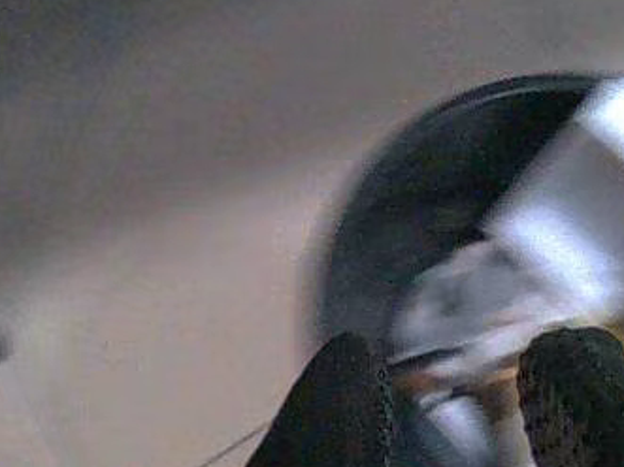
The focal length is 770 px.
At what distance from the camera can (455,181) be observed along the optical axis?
0.465 metres

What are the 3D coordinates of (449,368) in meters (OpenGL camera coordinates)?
(0.090, -0.088, -0.493)

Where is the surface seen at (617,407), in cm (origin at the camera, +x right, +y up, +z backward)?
(3.0, -1.7, -7.1)

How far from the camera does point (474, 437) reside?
482 mm

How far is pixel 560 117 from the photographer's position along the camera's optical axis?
0.418m

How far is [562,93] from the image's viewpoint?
1.313ft

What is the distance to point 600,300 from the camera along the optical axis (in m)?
0.477

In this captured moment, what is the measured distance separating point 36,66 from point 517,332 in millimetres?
622

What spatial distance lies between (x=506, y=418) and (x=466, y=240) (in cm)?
13.0

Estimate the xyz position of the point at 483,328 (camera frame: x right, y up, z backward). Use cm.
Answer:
(11.3, -6.3, -49.5)

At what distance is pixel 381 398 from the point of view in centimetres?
9.0

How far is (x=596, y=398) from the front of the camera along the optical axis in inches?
2.89

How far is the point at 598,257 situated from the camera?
0.478m

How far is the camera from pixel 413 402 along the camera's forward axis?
500 millimetres

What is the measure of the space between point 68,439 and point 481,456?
38.1 cm

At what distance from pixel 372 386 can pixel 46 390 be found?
2.184ft
